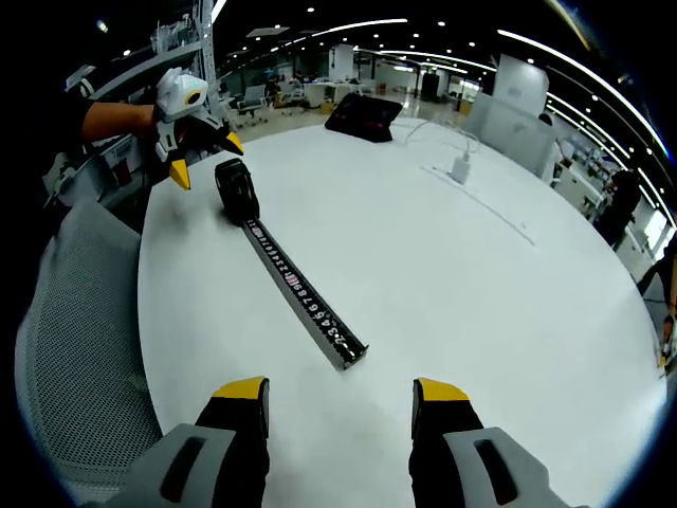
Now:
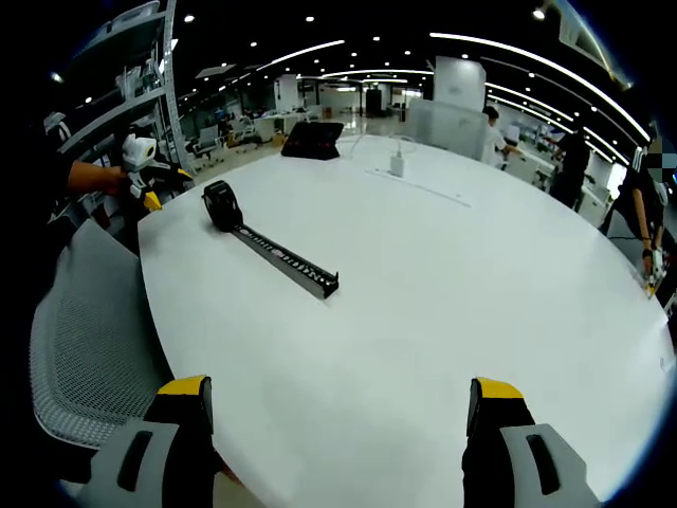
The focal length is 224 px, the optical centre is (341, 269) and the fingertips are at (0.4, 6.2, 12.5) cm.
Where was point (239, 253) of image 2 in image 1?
[245, 257]
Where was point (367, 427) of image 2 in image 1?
out of view
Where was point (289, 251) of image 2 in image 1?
[305, 278]
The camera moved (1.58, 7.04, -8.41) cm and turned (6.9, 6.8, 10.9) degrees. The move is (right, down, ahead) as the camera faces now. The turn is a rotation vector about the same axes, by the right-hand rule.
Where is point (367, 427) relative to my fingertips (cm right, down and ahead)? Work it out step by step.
Match in image 1: out of view, so can't triangulate
Estimated depth ≈ 15.2 cm
Right of the camera ≈ 2.2 cm
Down from the camera ≈ 13.0 cm
From the fingertips = (right, down, depth) - fingertips = (2.2, 13.0, 15.2) - (0.4, 6.2, 12.5) = (1.8, 6.8, 2.7) cm
Is that point where the fingertips would close? no
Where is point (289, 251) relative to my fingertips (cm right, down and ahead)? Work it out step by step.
Match in image 1: (305, 278)
Lens distortion: small
With the camera's turn undone = (305, 278) rotated by (-6.9, -6.8, -10.9) degrees = (282, 315)
Parallax in y = 315 - 251 = 64 px
Pixels from centre = 315 - 269 = 46 px
Depth = (focal length * move down - pixels from centre * move ahead) / parallax = (224 * 7.04 - 46 * (-8.41)) / 64 = (1576.96 - (-386.86)) / 64 = 1963.82 / 64 = 30.7 cm
Right of the camera ≈ -7.3 cm
Down from the camera ≈ -2.6 cm
From the fingertips = (right, down, depth) - fingertips = (-7.3, -2.6, 30.7) - (0.4, 6.2, 12.5) = (-7.7, -8.8, 18.2) cm
Is that point where the fingertips would close? no
